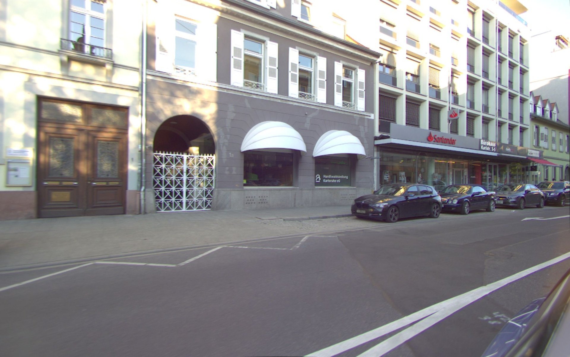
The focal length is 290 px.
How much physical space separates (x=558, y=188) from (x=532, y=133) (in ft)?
45.5

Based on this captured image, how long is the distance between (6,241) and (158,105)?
603cm

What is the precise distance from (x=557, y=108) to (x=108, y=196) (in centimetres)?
4927

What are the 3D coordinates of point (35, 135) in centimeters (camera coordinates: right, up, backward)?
(-748, 116, -897)

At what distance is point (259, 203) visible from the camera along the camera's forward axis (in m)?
13.0

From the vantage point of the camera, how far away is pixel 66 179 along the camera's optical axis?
957cm

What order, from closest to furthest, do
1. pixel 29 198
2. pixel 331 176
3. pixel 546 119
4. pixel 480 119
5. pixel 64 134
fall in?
pixel 29 198
pixel 64 134
pixel 331 176
pixel 480 119
pixel 546 119

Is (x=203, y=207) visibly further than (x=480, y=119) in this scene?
No

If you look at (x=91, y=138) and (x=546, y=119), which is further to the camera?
(x=546, y=119)

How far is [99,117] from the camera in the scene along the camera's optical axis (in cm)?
1010

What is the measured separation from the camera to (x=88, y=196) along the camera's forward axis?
9.87 meters

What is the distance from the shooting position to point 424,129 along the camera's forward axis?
59.6ft

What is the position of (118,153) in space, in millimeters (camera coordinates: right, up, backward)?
(-5744, 741, -10378)

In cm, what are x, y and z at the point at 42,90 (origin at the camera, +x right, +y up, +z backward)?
(-731, 249, -904)

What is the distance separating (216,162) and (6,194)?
651cm

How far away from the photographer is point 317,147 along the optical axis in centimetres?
1465

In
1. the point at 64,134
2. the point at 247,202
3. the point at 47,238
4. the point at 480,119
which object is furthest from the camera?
the point at 480,119

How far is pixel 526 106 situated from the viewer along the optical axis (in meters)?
30.3

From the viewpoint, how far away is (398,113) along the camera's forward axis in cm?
1908

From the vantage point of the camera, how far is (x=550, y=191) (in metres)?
19.2

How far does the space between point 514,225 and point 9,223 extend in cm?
1537

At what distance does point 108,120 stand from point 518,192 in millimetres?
20565
